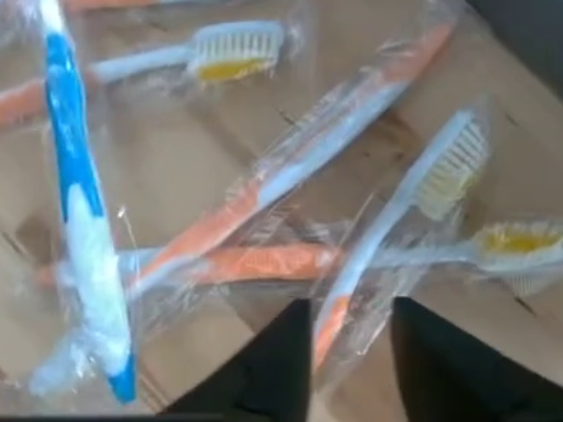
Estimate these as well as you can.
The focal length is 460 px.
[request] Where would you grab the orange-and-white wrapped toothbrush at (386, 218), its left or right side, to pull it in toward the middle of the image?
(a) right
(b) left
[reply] (b)
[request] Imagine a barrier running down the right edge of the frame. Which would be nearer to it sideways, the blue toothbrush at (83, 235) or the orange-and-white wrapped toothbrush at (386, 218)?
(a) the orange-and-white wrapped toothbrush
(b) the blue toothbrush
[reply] (a)
